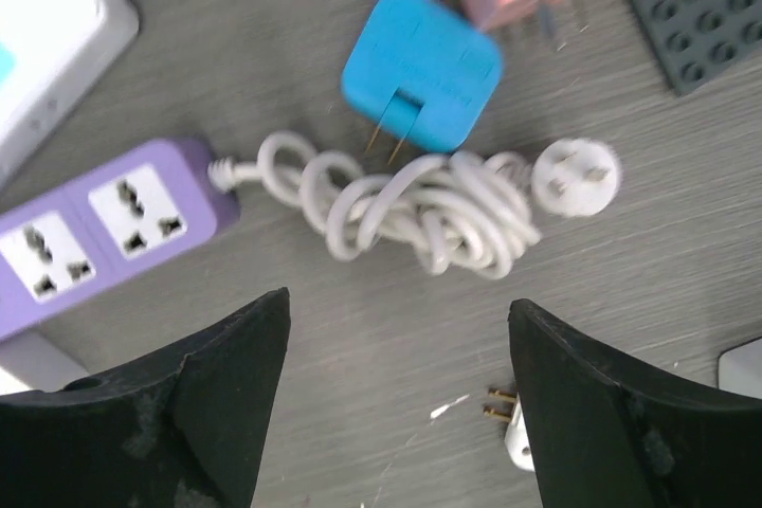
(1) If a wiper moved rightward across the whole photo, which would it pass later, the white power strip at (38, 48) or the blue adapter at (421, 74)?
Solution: The blue adapter
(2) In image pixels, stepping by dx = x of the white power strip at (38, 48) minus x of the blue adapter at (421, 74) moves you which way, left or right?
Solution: Left
